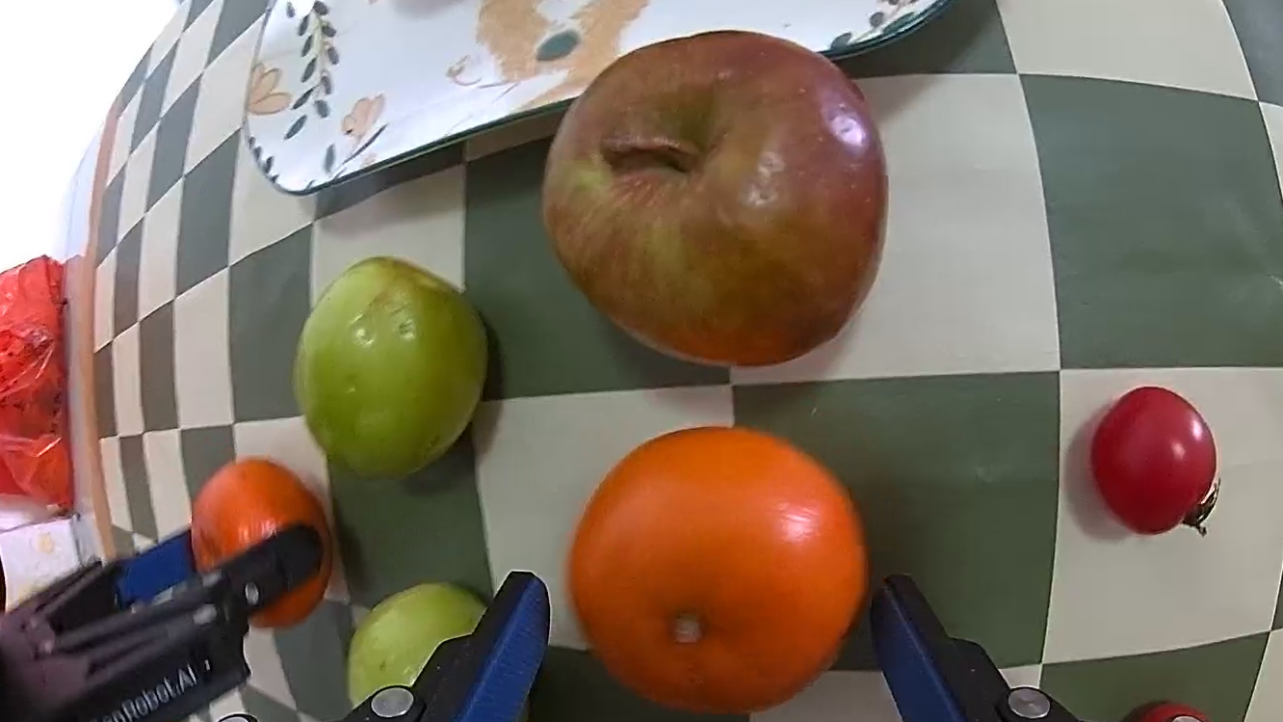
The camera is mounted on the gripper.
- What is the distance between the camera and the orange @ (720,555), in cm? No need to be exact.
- Estimated at 10 centimeters.
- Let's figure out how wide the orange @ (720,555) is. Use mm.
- Probably around 56 millimeters.
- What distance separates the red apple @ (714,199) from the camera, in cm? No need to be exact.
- Maybe 9 centimeters.
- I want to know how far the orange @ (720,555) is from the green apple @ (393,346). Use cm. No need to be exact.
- About 9 centimeters.
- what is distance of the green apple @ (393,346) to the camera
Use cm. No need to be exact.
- Roughly 13 centimeters from the viewpoint.
